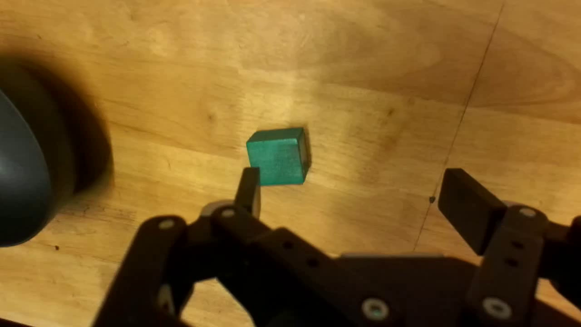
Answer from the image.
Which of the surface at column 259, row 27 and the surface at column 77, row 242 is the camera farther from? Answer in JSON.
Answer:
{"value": "surface at column 77, row 242"}
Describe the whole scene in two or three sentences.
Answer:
A small green block sits on a light brown wooden surface with visible grain and a thin dark seam on the right. A dark, rounded object is partly in view at the left edge. The black gripper's fingers, fitted with metal screws, reach in from the bottom and right of the photo.
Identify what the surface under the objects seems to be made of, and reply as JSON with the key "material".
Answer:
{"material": "wood"}
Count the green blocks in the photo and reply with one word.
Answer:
One
